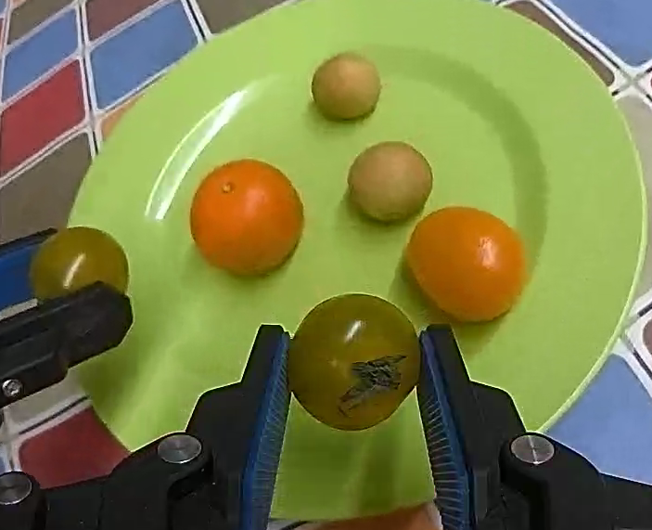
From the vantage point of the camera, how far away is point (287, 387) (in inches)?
4.74

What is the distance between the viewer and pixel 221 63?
0.25 metres

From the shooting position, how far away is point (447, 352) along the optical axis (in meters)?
0.11

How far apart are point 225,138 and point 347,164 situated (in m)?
0.06

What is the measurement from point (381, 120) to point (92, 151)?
15.2 cm

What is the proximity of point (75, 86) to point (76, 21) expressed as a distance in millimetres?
81

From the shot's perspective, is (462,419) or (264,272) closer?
(462,419)

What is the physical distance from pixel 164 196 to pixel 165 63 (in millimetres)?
103

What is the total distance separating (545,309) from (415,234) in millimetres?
46

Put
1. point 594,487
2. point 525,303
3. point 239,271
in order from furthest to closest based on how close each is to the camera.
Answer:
point 239,271
point 525,303
point 594,487

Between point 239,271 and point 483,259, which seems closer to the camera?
point 483,259

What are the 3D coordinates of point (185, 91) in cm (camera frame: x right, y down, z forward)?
(-6.5, -7.7, 24.6)

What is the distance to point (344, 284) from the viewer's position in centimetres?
19.4

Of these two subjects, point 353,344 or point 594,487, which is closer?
point 594,487

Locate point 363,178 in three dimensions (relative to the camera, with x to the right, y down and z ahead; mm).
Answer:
(12, -29, 188)

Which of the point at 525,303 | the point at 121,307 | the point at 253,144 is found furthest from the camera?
the point at 253,144

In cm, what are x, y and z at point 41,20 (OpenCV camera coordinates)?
(-22.3, -17.9, 37.1)

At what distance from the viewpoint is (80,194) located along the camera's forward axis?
0.23 meters

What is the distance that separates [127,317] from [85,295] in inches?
0.50

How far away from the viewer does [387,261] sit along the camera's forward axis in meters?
0.19

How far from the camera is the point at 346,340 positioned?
0.370ft

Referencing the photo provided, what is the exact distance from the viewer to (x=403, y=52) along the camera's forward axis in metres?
0.23

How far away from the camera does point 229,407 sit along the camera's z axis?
9.6 cm
